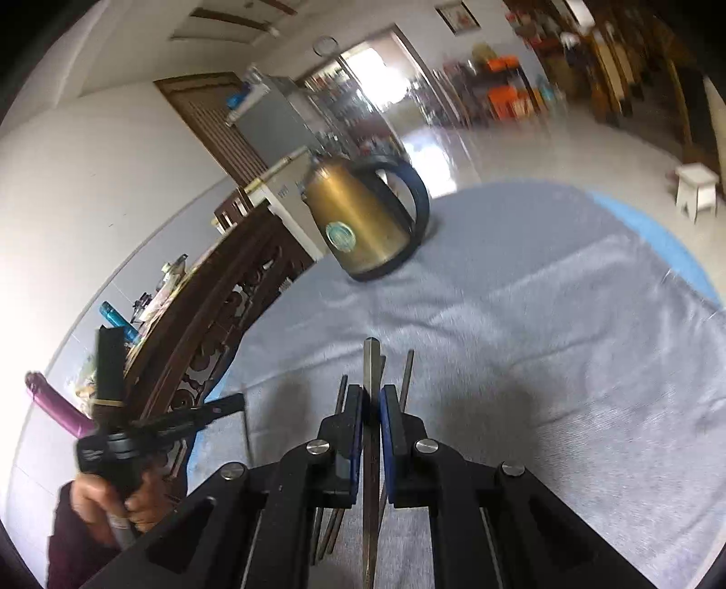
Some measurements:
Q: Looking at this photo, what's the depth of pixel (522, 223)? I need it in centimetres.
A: Roughly 36.4 cm
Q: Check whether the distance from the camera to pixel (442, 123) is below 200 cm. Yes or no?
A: No
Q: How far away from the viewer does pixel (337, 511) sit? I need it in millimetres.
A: Roughly 234 mm
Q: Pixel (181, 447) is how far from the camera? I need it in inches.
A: Roughly 17.6 in
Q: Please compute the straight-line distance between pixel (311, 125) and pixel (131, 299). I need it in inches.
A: Roughly 92.4 in
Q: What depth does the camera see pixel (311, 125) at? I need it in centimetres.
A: Roughly 232.5 cm
